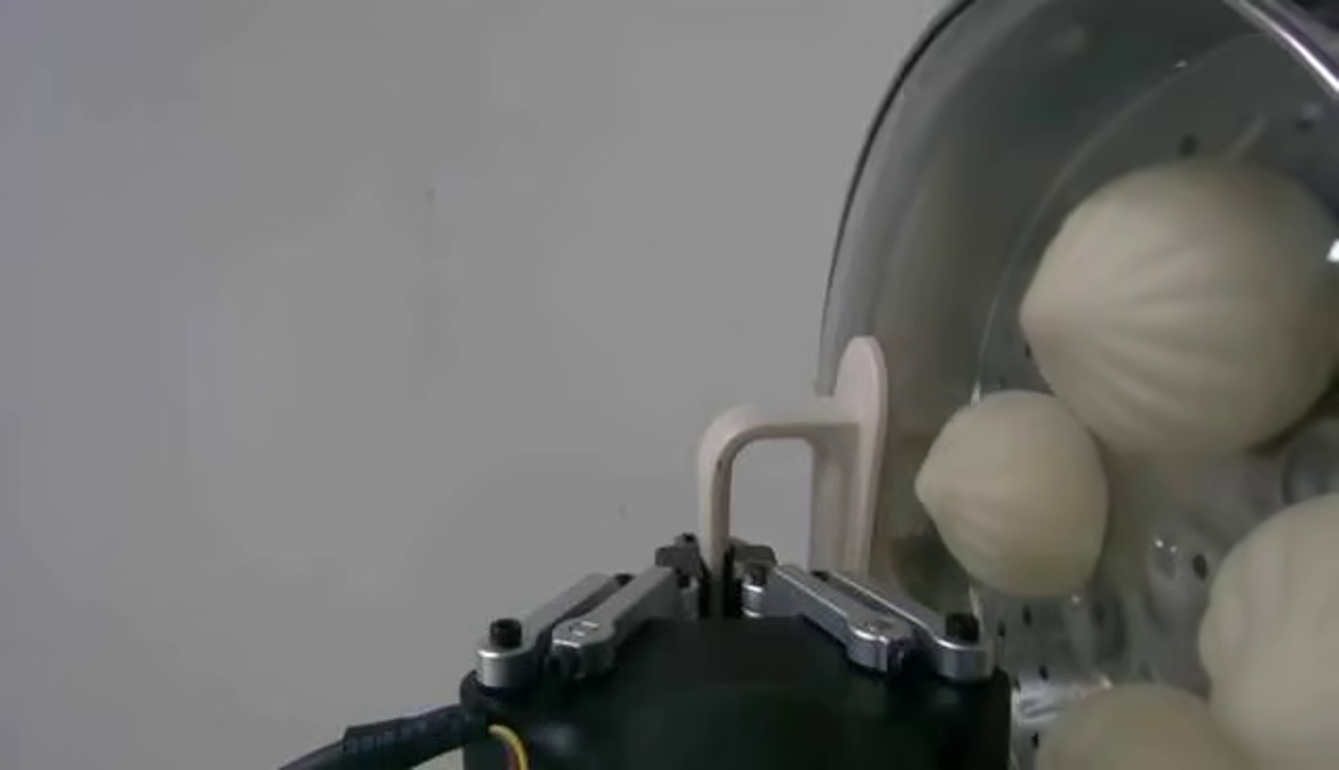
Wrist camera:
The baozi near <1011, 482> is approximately 60 millimetres in width.
